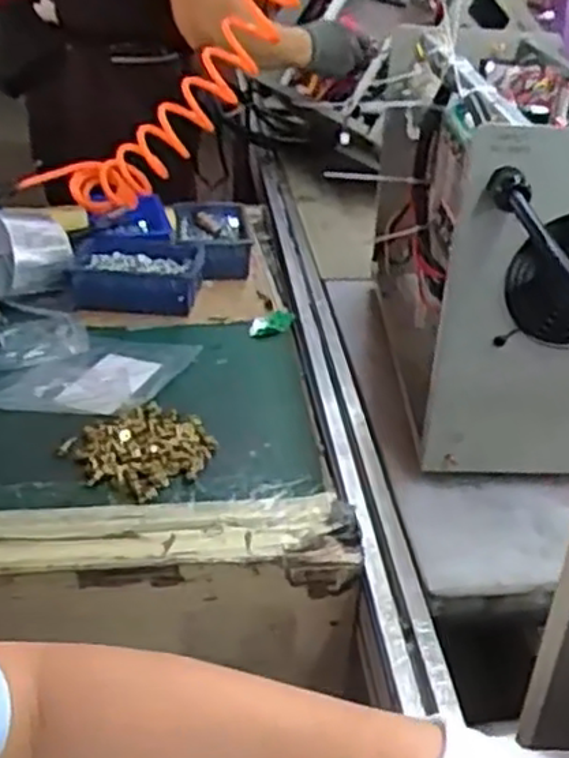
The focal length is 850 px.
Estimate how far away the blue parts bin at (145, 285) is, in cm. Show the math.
Opposite edges: (72, 271), (202, 281)
Physical size ≈ 15.2 cm
Size in the image = sqrt((202 - 72)^2 + (281 - 271)^2) = 130 px
Depth = focal length * physical size / size in the image = 850 * 15.2 / 130 = 99.4 cm
